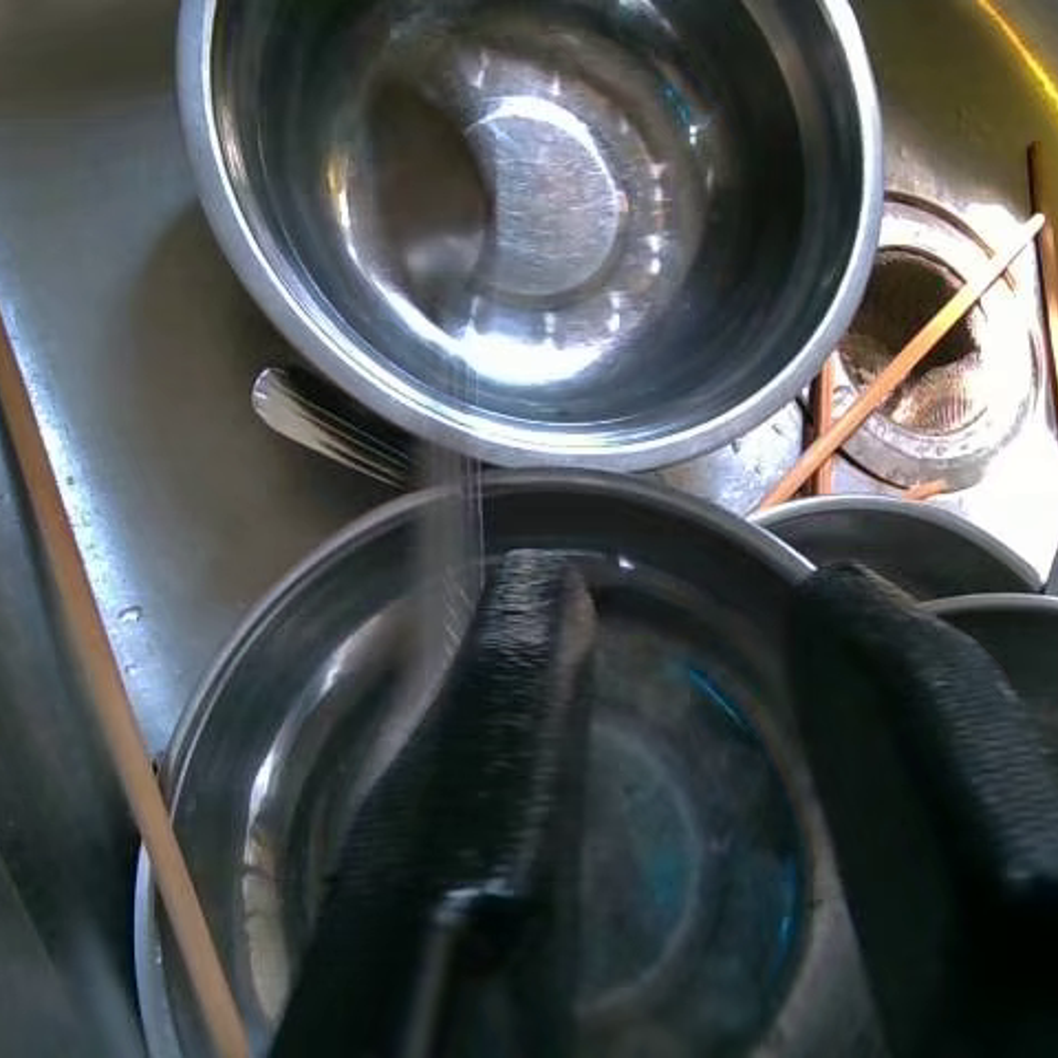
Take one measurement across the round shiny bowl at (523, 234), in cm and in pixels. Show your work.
Physical size ≈ 15.5 cm
Opposite edges: (217, 234), (876, 234)
Size in pixels = 876 − 217 = 659 px
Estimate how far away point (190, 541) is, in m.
0.23
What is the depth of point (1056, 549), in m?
0.30
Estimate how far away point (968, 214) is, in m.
0.33
